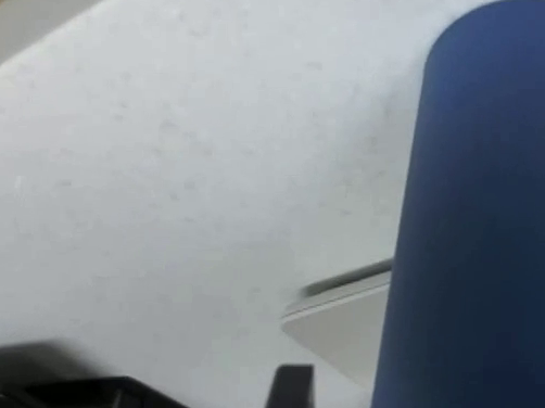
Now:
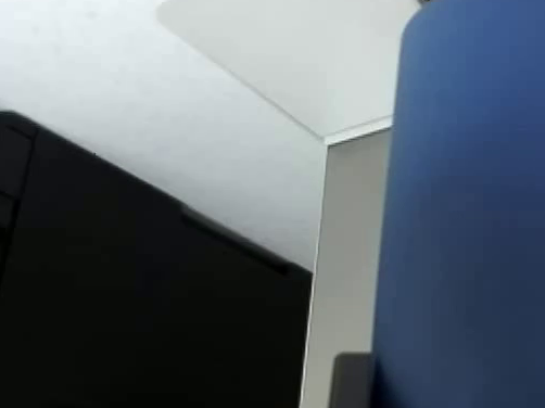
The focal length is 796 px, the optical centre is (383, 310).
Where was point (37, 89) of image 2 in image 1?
[154, 362]
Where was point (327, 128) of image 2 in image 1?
hidden
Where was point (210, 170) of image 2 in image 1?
out of view
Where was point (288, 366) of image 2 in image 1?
out of view
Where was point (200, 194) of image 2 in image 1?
out of view
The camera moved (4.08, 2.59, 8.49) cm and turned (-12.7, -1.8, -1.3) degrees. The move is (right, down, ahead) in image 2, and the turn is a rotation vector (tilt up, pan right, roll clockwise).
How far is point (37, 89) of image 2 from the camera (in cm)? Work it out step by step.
Same point in image 1: (154, 362)
Lens distortion: small
With the camera's turn undone = (154, 362) rotated by (12.7, 1.8, 1.3) degrees = (179, 180)
Parallax in x = 179 - 37 = 142 px
Pixels from centre = 179 - 383 = -204 px
Depth = (focal length × move right - pixels from centre × move ahead) / parallax = (796 × 4.08 - (-204) × 8.49) / 142 = (3247.68 - (-1731.96)) / 142 = 4979.64 / 142 = 35.1 cm
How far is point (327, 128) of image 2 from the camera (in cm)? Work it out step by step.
Same point in image 1: hidden, so can't triangulate
Depth by eye ≈ 31.8 cm
